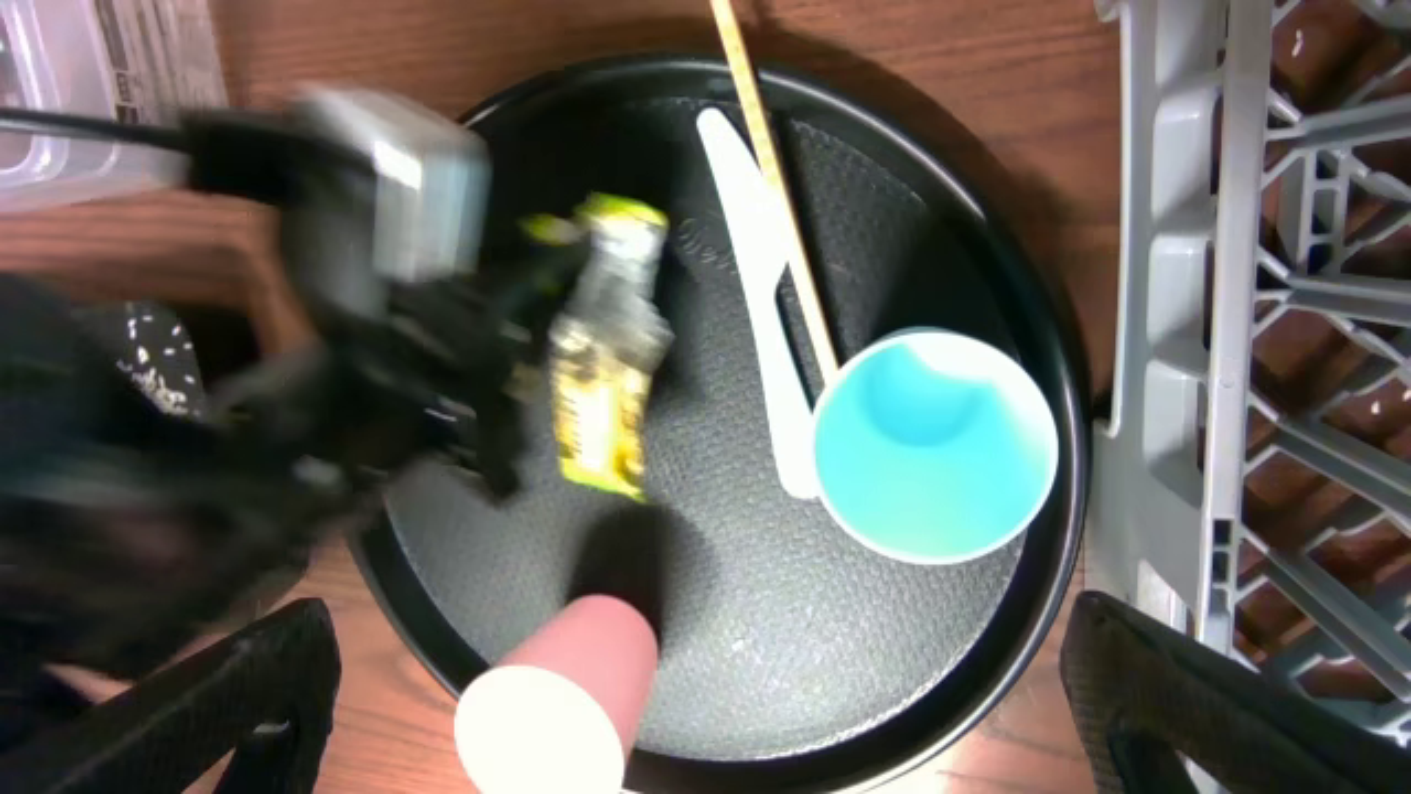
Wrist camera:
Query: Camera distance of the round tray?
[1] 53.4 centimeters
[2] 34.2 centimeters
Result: 2
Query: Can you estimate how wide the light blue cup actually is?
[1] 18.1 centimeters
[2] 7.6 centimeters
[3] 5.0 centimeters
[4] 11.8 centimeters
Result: 2
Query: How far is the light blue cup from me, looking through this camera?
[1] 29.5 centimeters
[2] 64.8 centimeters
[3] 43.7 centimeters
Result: 1
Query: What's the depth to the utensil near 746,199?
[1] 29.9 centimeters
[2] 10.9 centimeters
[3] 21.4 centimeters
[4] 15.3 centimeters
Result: 1
